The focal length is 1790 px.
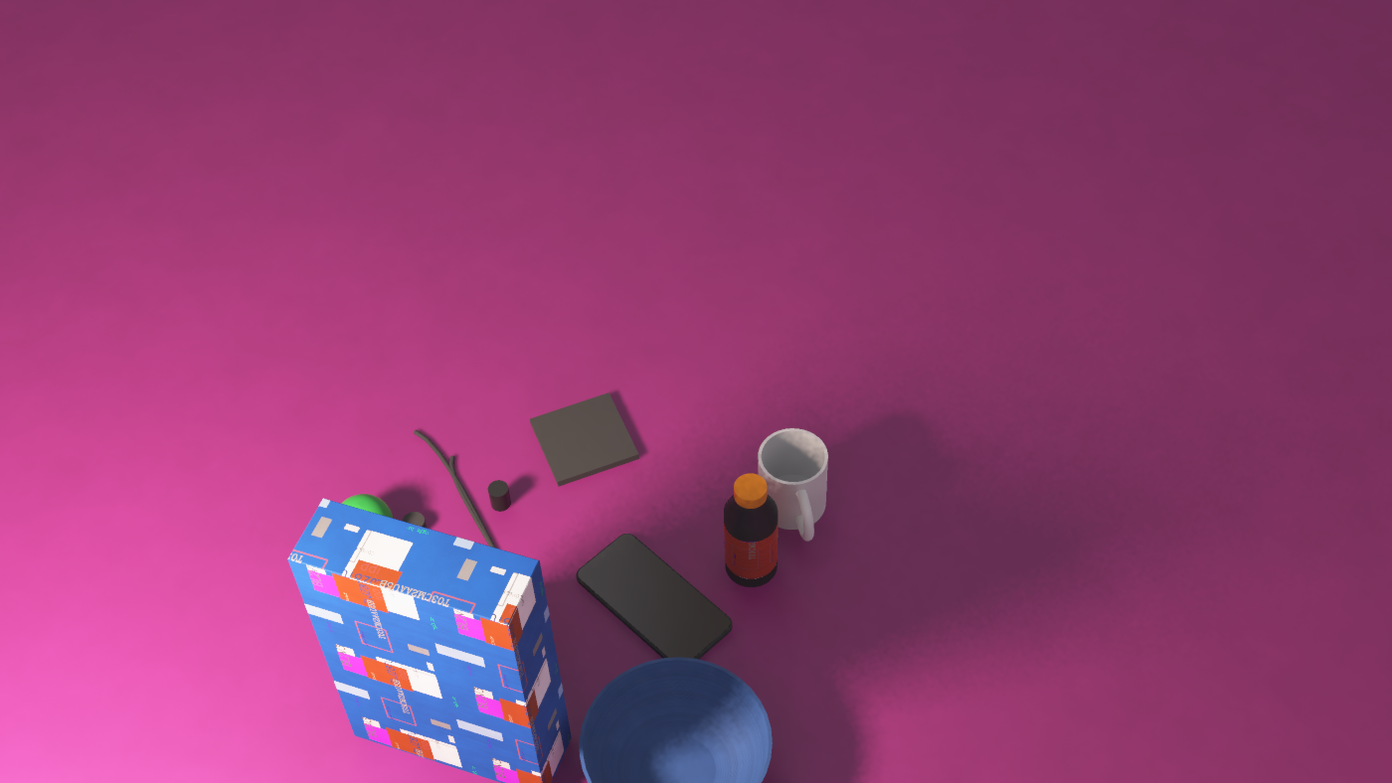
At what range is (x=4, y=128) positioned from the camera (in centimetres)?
212.4

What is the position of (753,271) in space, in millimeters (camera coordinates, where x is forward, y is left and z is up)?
(1945, -62, 130)

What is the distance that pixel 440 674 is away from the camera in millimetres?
1446

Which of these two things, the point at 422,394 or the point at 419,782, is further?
the point at 422,394

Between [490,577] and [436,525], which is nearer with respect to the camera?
[490,577]

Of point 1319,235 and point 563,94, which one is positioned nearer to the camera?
point 1319,235

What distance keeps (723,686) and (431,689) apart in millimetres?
266

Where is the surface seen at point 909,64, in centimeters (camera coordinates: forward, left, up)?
(214.7, -25.6, 39.3)

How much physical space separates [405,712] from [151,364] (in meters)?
0.572

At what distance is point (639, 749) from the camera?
1586 millimetres

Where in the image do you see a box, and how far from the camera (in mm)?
(435, 643), 1405 mm

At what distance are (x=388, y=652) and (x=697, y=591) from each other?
0.344 metres

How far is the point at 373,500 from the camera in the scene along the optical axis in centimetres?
170.7

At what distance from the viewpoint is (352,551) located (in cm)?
138.3

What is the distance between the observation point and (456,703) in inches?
58.18

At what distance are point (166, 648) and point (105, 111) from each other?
76.8cm

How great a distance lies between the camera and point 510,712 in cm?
145.7

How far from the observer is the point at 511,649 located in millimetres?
1368
